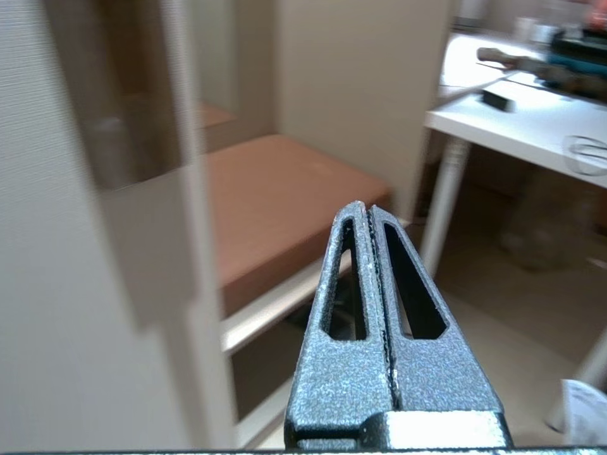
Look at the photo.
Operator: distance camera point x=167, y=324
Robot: 44.6 cm.
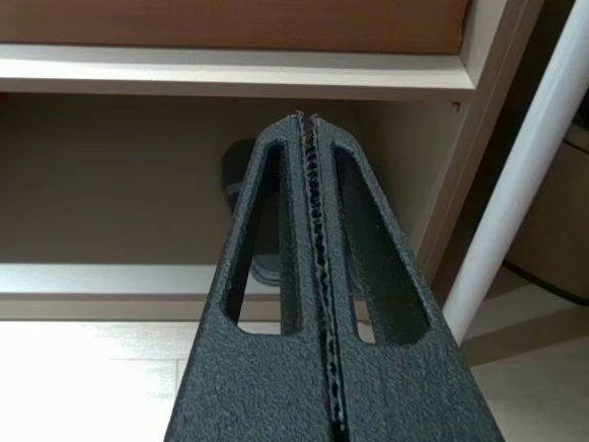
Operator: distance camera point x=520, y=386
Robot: 92.9 cm.
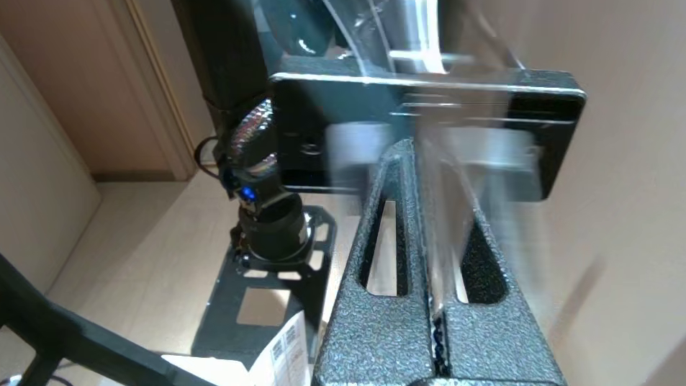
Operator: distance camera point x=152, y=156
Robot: 150.1 cm.
